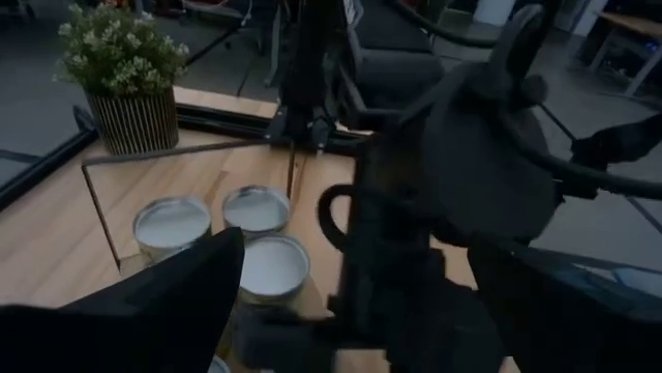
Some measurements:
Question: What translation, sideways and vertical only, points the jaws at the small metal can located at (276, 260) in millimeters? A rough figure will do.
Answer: left 59 / down 100

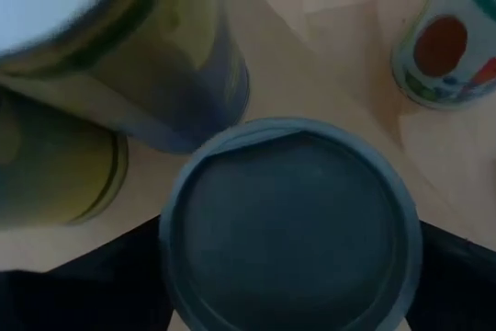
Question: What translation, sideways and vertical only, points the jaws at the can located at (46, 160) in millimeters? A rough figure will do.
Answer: left 83 / up 24

